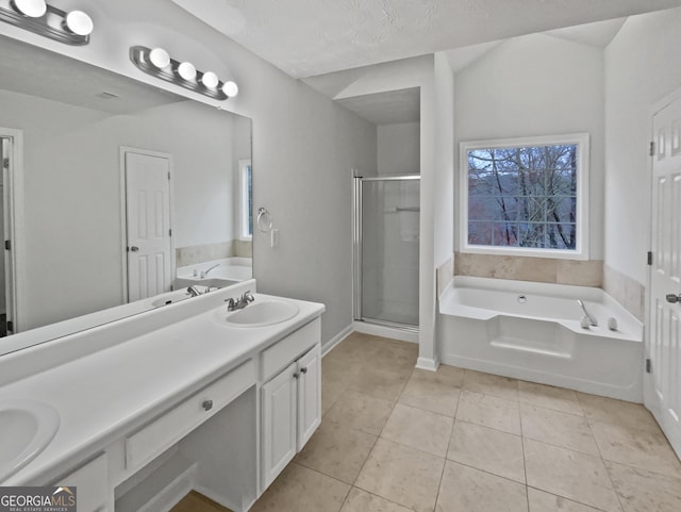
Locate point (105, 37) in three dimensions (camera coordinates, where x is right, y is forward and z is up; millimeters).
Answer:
(-982, 1448, 913)

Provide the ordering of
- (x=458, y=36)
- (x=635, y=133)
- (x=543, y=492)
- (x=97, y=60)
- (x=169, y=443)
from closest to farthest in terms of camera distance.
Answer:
(x=169, y=443) → (x=97, y=60) → (x=543, y=492) → (x=458, y=36) → (x=635, y=133)

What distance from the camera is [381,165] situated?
14.0 feet

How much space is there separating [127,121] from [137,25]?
453 mm

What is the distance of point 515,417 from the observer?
7.62 feet

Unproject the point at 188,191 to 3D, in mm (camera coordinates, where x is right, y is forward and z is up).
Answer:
(-826, 1886, 354)

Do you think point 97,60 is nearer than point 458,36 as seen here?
Yes

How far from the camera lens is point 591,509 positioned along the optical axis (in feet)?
5.23

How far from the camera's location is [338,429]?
7.19 ft

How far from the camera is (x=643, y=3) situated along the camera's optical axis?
170 centimetres

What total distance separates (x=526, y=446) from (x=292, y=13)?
107 inches

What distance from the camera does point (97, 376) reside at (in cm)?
121

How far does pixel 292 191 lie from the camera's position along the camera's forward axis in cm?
273

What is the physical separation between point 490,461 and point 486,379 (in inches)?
40.4

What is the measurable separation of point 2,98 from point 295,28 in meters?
1.38

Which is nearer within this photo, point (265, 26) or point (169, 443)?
point (169, 443)

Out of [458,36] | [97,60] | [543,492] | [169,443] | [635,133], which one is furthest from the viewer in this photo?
[635,133]

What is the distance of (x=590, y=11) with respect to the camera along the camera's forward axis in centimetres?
176

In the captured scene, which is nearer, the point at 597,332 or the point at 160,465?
the point at 160,465

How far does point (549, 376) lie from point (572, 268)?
1332mm

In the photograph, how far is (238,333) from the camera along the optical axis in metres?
1.60

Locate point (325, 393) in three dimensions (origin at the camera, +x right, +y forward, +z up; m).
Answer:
(-0.12, 2.63, -1.04)

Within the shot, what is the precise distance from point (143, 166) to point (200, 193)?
0.37 metres
